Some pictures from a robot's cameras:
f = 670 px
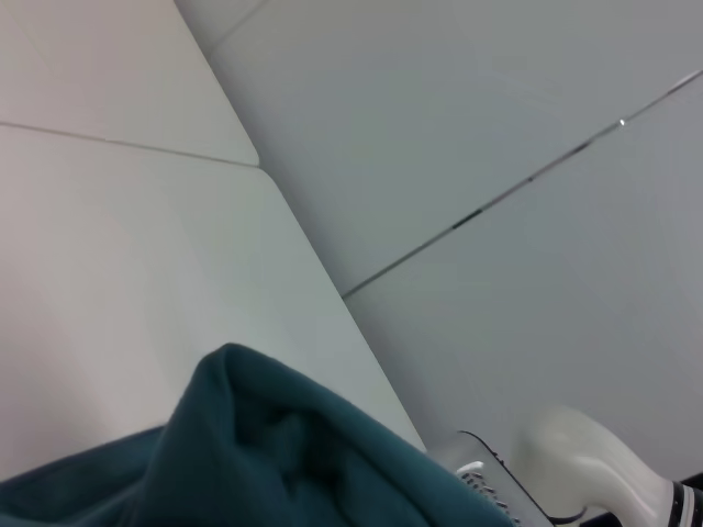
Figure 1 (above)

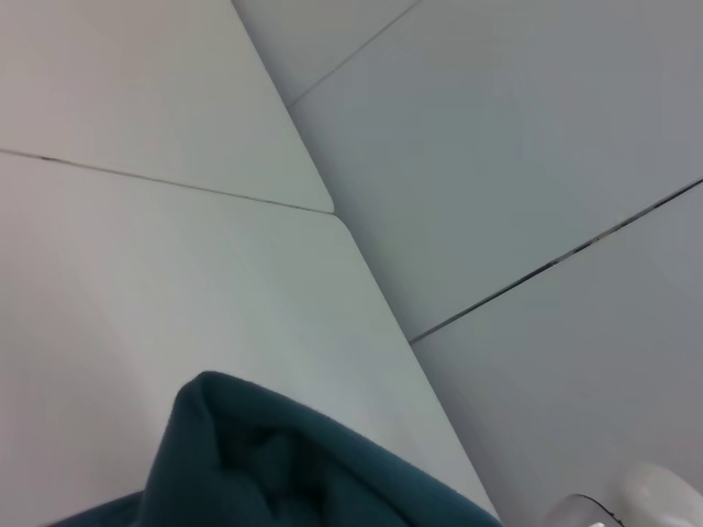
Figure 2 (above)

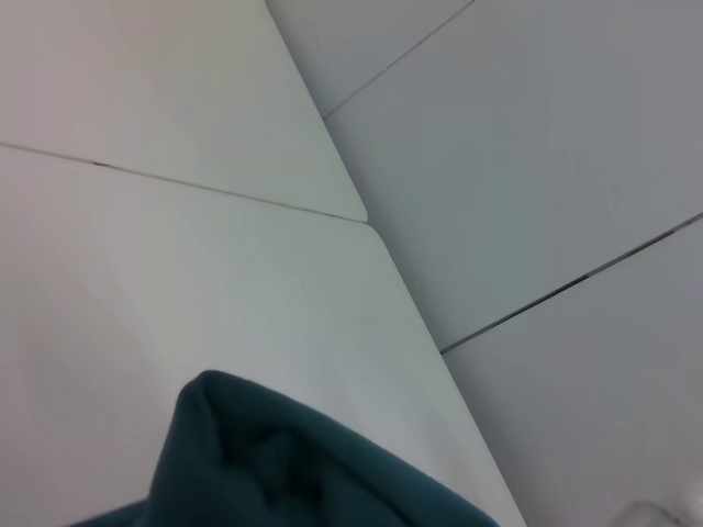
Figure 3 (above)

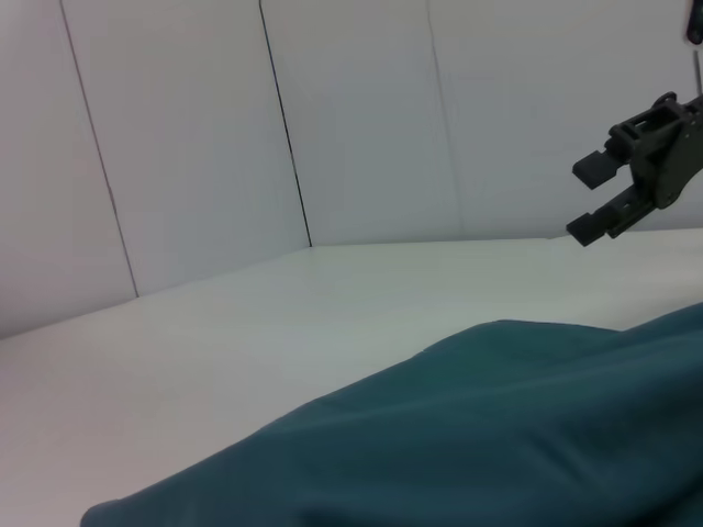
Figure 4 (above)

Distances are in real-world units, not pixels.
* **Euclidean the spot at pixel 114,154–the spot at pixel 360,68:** 44.7 cm
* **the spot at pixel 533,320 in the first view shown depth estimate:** 79.6 cm
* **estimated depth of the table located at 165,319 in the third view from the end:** 50.5 cm
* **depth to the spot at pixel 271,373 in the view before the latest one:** 54.7 cm
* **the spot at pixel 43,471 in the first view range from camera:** 37.1 cm
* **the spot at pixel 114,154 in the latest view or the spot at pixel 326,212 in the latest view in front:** The spot at pixel 114,154 in the latest view
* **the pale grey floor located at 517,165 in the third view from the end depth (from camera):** 83.2 cm
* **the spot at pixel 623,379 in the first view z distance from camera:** 76.6 cm
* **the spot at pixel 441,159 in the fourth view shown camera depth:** 110.8 cm
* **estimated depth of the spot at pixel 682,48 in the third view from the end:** 75.0 cm
